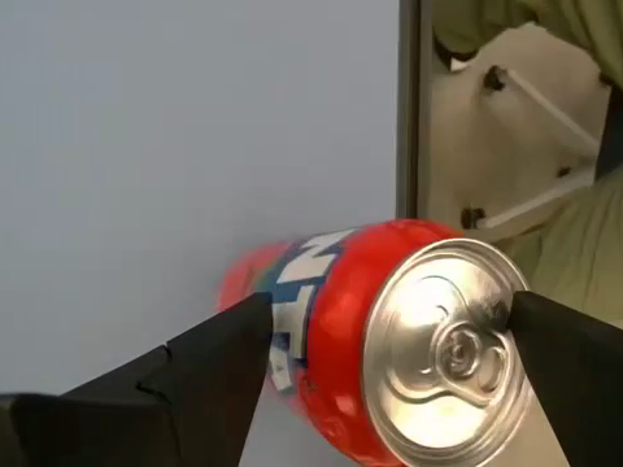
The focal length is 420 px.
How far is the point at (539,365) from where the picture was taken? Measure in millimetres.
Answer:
87 mm
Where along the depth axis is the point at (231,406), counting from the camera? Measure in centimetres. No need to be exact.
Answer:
8 cm
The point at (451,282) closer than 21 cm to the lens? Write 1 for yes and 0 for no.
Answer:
1
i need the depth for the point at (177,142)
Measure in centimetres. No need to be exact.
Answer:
20 cm
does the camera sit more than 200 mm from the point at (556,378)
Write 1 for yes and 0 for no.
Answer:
0
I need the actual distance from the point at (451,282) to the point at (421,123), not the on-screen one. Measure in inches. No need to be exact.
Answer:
5 in
